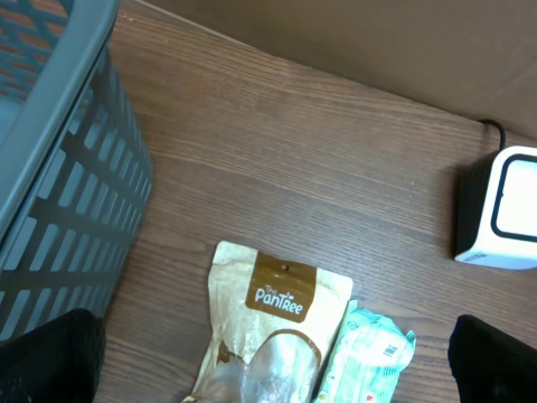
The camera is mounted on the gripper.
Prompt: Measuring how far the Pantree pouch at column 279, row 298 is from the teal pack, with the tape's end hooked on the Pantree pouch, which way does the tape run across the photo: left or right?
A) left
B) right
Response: B

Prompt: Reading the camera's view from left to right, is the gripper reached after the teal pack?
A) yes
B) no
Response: B

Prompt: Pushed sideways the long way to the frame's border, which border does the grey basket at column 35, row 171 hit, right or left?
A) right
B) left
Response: A

